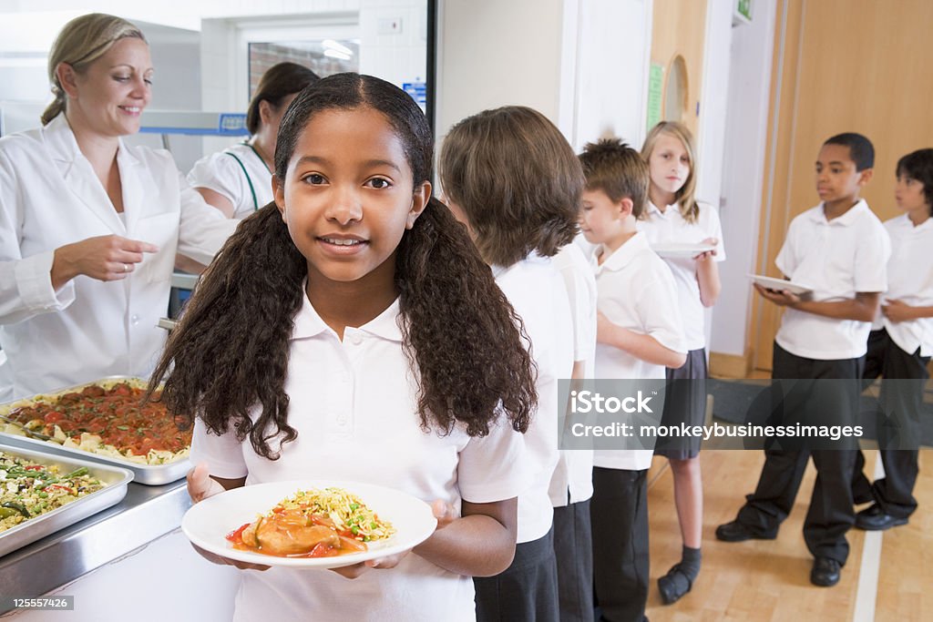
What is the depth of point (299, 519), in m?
0.89
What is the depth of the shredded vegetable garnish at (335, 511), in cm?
91.1
